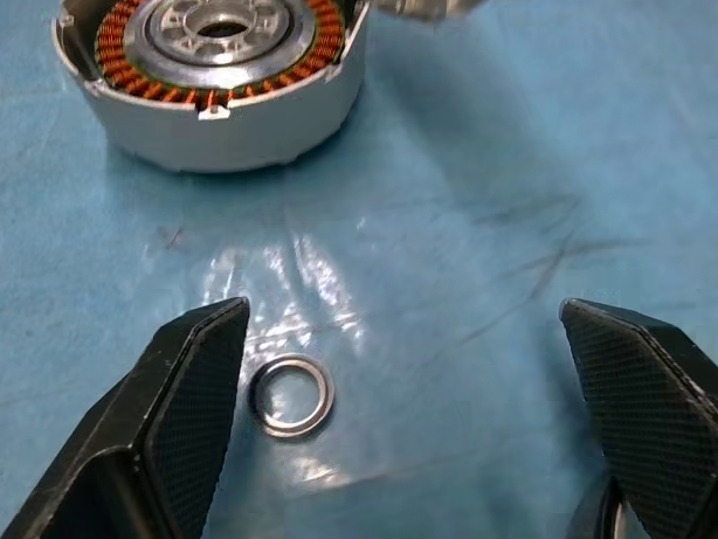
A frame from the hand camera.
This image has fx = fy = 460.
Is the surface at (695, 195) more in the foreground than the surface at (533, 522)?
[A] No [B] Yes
A
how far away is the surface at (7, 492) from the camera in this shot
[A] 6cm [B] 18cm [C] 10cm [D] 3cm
C
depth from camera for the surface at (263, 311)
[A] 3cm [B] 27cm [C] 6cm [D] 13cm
D
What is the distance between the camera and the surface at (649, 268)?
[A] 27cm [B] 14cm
B
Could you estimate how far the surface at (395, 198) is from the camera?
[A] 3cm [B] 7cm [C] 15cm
C
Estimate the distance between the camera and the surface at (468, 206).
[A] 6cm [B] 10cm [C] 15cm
C
